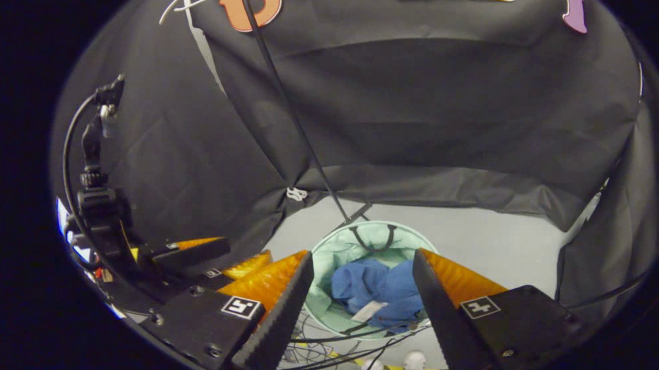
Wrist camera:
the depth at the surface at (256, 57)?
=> The surface at (256, 57) appears at a camera distance of 50.5 cm.
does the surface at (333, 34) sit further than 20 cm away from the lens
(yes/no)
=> yes
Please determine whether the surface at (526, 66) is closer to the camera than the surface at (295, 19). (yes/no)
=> yes
